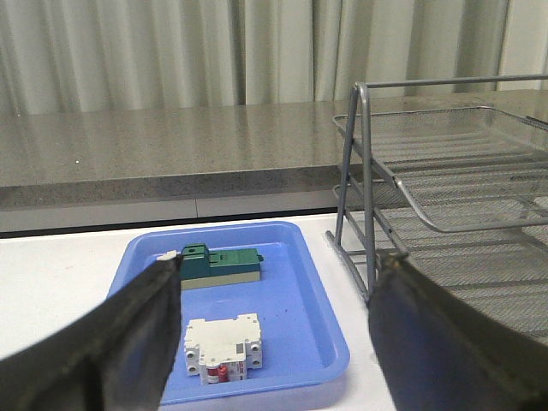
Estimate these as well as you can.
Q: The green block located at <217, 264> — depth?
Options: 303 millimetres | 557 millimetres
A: 557 millimetres
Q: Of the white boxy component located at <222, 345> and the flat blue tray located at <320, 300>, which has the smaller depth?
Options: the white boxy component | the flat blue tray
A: the white boxy component
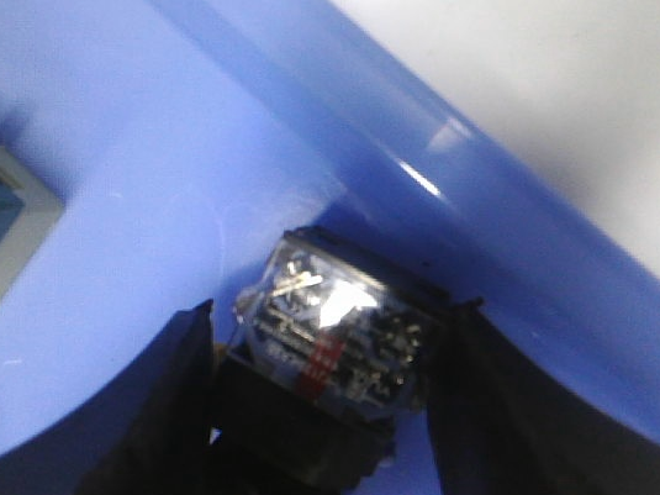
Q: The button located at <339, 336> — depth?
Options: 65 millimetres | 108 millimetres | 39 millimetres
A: 108 millimetres
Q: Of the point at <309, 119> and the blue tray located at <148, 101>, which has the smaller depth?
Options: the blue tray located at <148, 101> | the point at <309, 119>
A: the point at <309, 119>
